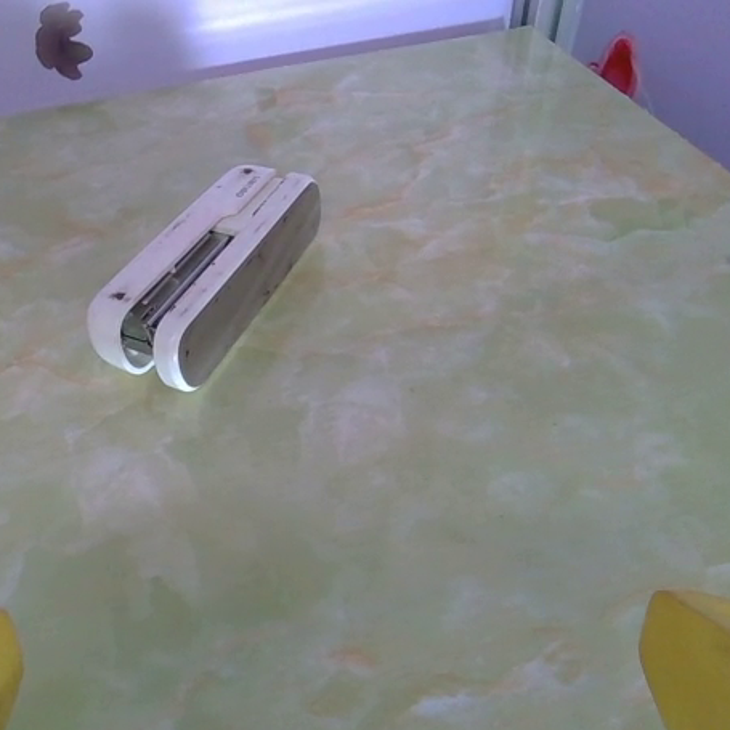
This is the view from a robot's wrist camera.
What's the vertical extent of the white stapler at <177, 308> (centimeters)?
2.9

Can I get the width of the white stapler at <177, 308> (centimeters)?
4.5

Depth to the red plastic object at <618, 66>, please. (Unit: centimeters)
38.9

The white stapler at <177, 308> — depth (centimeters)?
19.9

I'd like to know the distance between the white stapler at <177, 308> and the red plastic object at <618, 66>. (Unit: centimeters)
35.0

